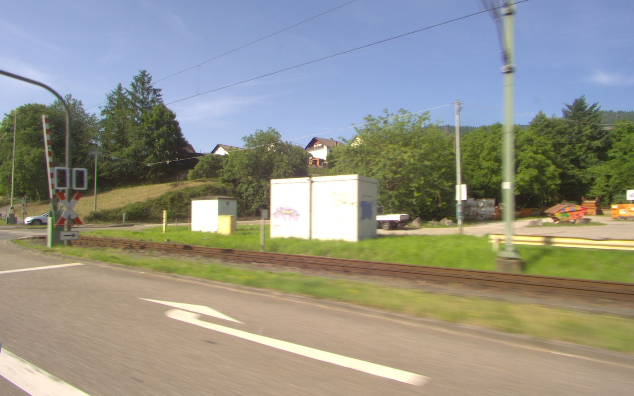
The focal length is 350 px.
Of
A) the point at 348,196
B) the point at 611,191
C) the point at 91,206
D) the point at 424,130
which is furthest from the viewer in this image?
the point at 611,191

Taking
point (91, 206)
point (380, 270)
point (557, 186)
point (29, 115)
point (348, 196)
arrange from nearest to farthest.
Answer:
1. point (380, 270)
2. point (348, 196)
3. point (91, 206)
4. point (557, 186)
5. point (29, 115)

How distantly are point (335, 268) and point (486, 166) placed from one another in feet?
165

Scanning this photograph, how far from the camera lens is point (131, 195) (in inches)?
2066

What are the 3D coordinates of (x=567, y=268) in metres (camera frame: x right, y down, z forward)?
(7.22, 1.97, 10.23)

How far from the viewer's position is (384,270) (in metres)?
8.47

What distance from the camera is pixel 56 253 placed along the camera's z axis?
1137cm

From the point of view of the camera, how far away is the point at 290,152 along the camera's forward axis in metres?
68.0

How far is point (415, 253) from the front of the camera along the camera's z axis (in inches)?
511

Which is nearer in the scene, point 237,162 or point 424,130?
point 424,130

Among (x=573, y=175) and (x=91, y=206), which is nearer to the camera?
(x=91, y=206)

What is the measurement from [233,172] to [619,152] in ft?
212

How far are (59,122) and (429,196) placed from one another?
64163mm

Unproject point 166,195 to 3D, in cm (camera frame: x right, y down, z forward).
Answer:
(-2196, -34, 5092)

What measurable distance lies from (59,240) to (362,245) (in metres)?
11.8

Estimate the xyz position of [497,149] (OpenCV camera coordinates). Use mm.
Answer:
(26893, -6856, 52956)

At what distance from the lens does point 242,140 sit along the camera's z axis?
59824 mm

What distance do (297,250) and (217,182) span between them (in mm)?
46314

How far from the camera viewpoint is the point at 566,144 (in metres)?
60.4

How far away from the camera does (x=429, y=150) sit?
118ft

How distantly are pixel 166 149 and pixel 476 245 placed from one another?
59.7 m

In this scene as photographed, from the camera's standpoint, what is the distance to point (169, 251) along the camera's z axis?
1315 cm

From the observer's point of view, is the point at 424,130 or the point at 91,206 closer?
the point at 424,130
